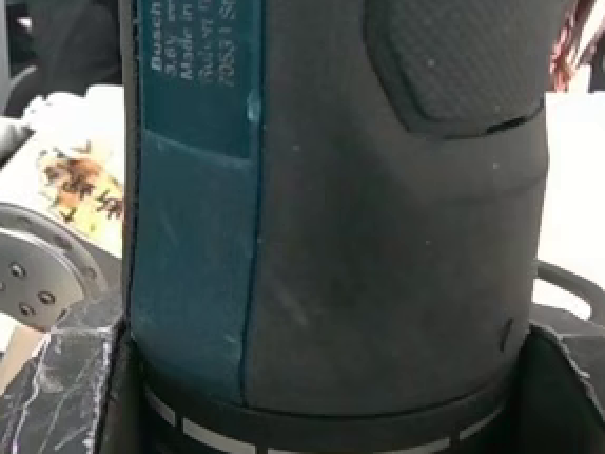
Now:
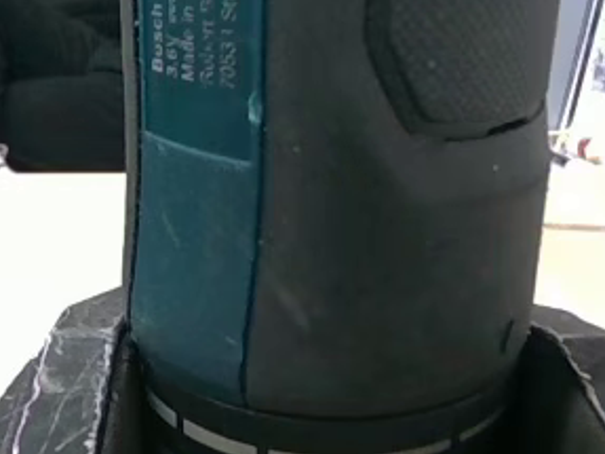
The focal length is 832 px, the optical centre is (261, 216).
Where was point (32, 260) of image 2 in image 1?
hidden
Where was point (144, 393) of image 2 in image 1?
on the gripper
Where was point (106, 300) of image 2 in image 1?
on the gripper
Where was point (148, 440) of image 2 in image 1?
on the gripper
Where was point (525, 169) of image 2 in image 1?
on the gripper
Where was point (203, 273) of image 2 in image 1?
on the gripper
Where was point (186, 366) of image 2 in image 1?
on the gripper
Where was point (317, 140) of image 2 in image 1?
moved
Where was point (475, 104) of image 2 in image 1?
on the gripper
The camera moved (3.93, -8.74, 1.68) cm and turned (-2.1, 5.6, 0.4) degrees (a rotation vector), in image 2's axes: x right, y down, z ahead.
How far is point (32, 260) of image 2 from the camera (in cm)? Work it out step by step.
Match in image 1: hidden, so can't triangulate
Depth by eye: about 48.5 cm
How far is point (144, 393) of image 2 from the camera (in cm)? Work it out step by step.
Match in image 1: it moves with the camera, so can't triangulate
Depth by eye: about 7.8 cm
